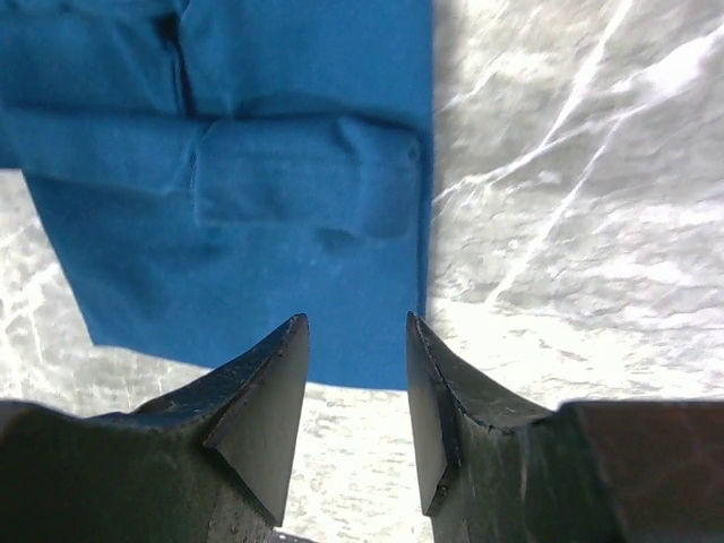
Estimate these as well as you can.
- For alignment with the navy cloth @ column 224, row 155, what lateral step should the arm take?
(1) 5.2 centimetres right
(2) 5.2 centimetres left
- 2
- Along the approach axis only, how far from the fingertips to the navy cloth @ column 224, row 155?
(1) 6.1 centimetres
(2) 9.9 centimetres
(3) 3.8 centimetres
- 1
